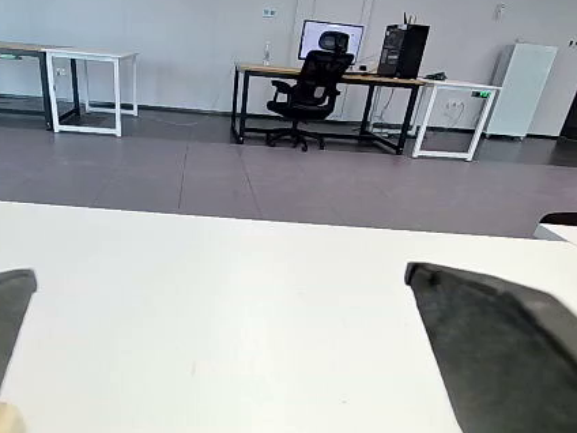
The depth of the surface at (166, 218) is 0.37 m.
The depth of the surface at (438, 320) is 0.09 m.
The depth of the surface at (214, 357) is 0.22 m.
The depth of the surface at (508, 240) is 0.45 m.
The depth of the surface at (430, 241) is 0.41 m.
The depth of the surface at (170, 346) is 0.23 m.
